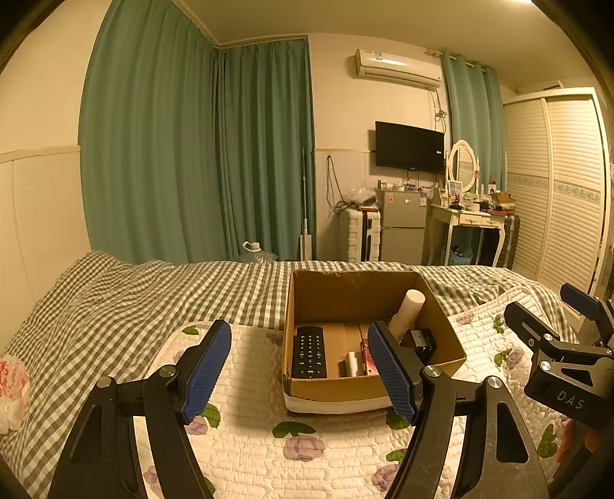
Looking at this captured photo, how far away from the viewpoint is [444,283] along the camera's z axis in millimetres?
480

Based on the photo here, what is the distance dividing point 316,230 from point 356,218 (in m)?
0.596

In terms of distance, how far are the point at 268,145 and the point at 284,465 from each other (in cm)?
228.3

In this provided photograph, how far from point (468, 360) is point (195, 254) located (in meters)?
1.766

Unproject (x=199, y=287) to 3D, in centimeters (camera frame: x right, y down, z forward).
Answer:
(-21.6, 5.4, 49.2)

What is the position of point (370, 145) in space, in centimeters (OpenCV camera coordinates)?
(68.3, -108.5, 192.4)

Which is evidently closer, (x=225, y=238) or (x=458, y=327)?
(x=458, y=327)

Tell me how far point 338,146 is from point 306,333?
2030 millimetres

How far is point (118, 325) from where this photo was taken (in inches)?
12.20

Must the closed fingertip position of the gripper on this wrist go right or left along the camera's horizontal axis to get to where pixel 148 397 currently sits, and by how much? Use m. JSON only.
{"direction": "left", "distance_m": 0.049}

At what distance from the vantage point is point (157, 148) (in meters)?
1.108

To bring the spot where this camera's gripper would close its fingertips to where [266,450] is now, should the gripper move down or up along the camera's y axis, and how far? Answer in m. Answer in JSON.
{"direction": "down", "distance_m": 0.185}

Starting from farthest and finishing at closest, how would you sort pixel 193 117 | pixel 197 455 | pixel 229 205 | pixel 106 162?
pixel 229 205
pixel 193 117
pixel 106 162
pixel 197 455

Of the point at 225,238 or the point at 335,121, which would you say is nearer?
the point at 335,121

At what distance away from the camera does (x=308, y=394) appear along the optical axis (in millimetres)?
219

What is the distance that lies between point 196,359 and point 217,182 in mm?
2287

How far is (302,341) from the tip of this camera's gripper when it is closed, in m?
0.228

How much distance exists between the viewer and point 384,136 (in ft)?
5.966

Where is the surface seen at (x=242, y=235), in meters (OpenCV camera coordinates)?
(-0.553, -0.272, 2.332)

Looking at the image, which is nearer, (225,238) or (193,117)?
(193,117)

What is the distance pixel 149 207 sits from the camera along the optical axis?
1130mm

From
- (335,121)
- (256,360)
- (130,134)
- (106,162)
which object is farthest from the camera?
(335,121)

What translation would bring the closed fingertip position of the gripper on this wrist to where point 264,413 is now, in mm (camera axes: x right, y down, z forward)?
(-42, 161, 129)

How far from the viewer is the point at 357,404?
0.232 m

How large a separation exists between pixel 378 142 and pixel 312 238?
1129 millimetres

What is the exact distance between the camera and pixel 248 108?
1.898m

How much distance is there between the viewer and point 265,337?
0.378 metres
